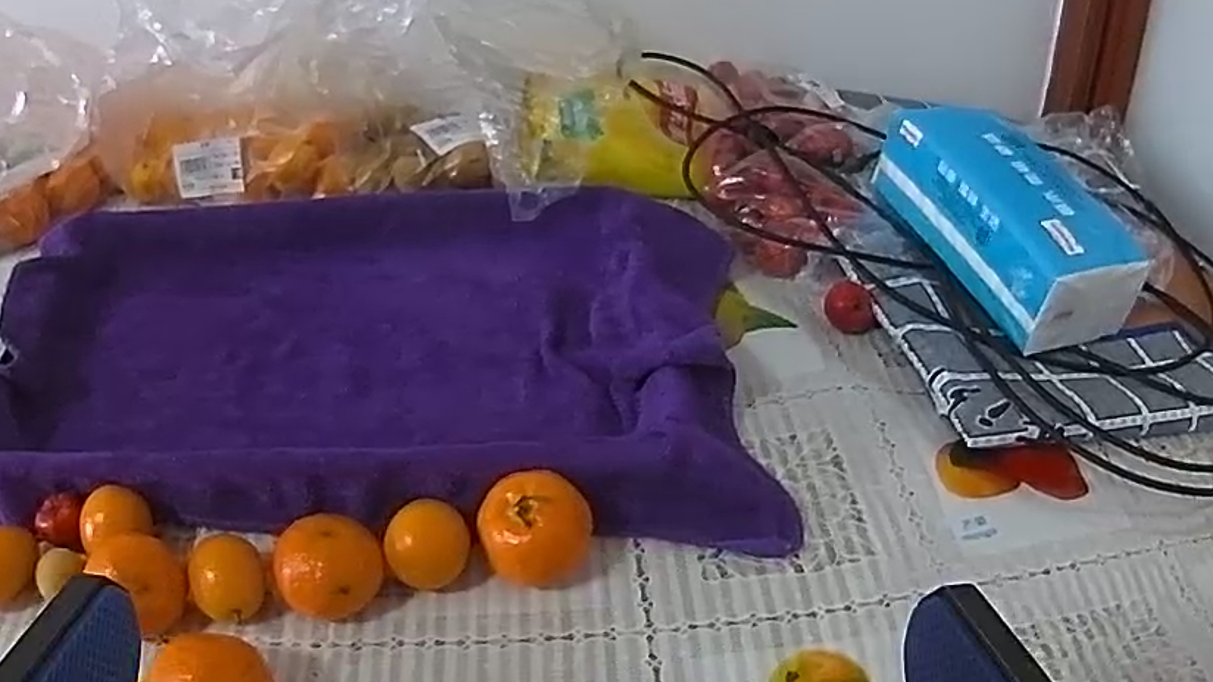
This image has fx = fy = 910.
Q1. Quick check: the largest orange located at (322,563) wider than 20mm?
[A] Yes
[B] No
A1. [A] Yes

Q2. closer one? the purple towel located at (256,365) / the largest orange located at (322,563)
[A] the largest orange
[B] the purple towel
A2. [A] the largest orange

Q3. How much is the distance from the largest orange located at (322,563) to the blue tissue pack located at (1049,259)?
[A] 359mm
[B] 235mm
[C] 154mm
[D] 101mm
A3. [A] 359mm

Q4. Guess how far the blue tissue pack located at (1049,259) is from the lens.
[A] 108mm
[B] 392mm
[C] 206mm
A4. [B] 392mm

